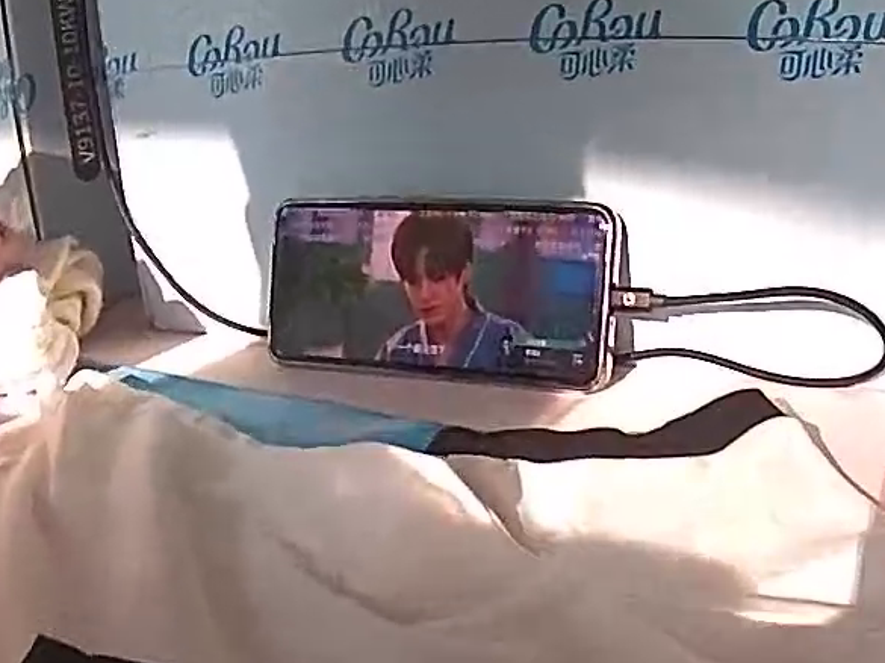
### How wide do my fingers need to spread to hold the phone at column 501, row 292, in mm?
72 mm

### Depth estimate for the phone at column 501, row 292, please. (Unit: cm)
45.4 cm

